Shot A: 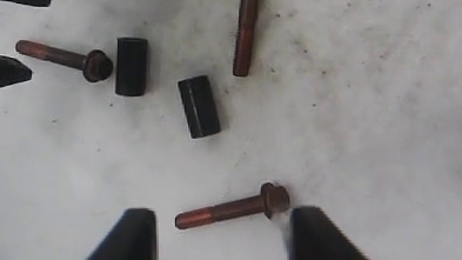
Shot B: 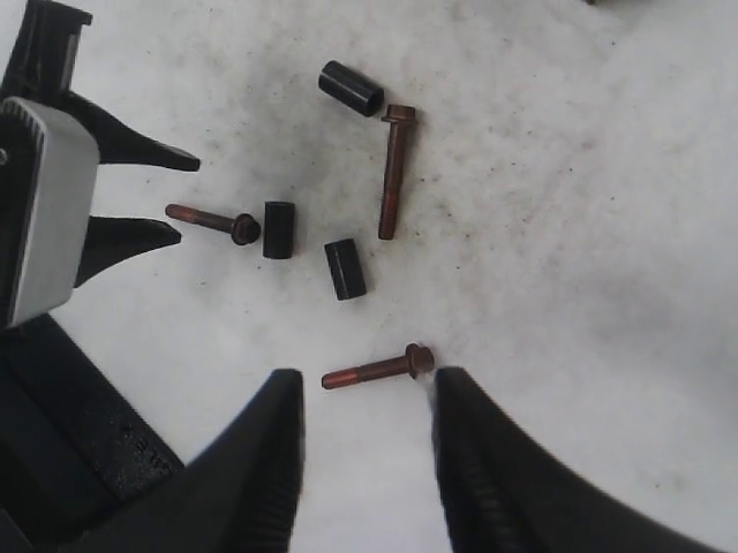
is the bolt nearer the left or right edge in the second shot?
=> Left.
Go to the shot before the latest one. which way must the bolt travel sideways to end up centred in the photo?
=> Right.
